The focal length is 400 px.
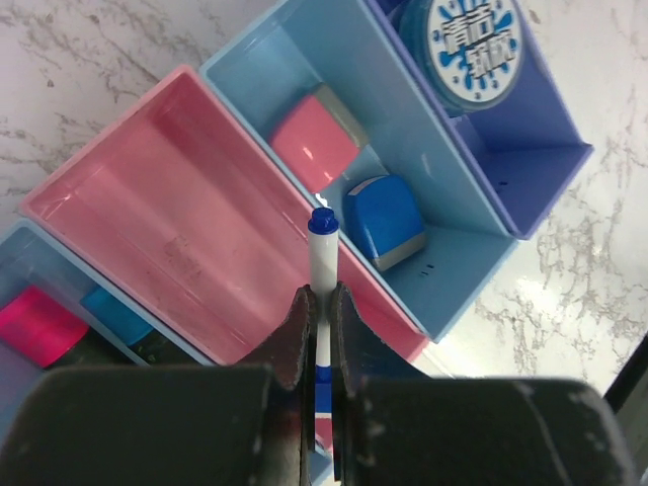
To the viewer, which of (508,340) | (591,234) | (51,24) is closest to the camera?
(51,24)

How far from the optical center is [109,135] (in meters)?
0.135

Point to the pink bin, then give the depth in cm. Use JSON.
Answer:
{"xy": [152, 233], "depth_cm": 20.8}

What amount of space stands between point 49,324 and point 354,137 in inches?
7.02

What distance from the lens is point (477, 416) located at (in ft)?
0.104

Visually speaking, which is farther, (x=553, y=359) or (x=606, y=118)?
(x=553, y=359)

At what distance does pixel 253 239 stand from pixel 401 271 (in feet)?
0.318

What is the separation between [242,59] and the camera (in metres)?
0.211

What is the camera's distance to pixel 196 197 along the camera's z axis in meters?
0.215

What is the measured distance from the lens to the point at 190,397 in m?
0.033

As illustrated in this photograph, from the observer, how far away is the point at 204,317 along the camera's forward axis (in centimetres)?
22.8

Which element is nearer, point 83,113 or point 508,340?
point 83,113

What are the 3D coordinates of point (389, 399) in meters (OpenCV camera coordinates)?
(0.005, 0.013, 0.033)

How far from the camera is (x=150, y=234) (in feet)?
0.683

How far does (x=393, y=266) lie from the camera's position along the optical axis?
0.266 m

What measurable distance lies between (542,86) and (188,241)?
21.4 centimetres

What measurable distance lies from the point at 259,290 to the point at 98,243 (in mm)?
98

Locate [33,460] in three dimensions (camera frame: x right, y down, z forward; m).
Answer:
(-0.023, 0.017, 0.030)
